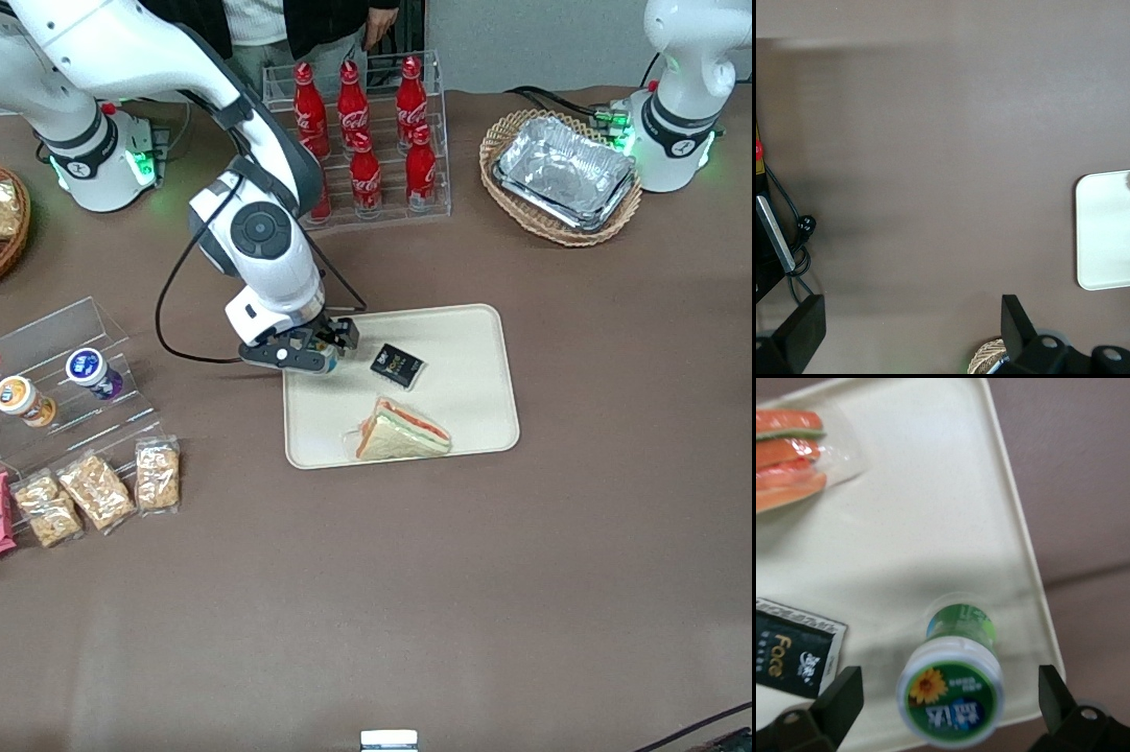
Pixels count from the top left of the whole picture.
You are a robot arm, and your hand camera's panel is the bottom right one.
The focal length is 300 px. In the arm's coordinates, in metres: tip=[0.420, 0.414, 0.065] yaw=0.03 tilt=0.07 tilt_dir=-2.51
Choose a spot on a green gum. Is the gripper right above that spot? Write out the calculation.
Green gum: pixel (951, 689)
Spot straight below the gripper: (953, 668)
Offset right in the image ≈ 0.000 m
Offset up in the image ≈ -0.005 m
Image right, in the arm's axes = (cos(yaw), sin(yaw)) = (cos(0.03), sin(0.03)) = (1.000, 0.030)
Image up, in the arm's axes = (-sin(yaw), cos(yaw)) = (-0.030, 1.000)
Move = offset right * image right + offset up * image up = 0.000 * (1.000, 0.030) + (-0.005) * (-0.030, 1.000) = (0.000, -0.005) m
Goal = tip + move = (0.420, 0.414) + (0.000, -0.005) = (0.420, 0.409) m
Length of the move = sqrt(0.000^2 + (-0.005)^2) = 0.005 m
Lined up (within 0.02 m)? 0.005 < 0.02, so yes
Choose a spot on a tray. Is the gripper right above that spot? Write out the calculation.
Tray: pixel (938, 527)
Spot straight below the gripper: (953, 668)
Offset right in the image ≈ -0.017 m
Offset up in the image ≈ 0.070 m
Image right, in the arm's axes = (cos(yaw), sin(yaw)) = (cos(0.03), sin(0.03)) = (1.000, 0.030)
Image up, in the arm's axes = (-sin(yaw), cos(yaw)) = (-0.030, 1.000)
Move = offset right * image right + offset up * image up = -0.017 * (1.000, 0.030) + 0.070 * (-0.030, 1.000) = (-0.019, 0.069) m
Goal = tip + move = (0.420, 0.414) + (-0.019, 0.069) = (0.401, 0.483) m
Length of the move = sqrt((-0.019)^2 + 0.069^2) = 0.072 m
Lined up (within 0.02 m)? 0.072 >= 0.02, so no
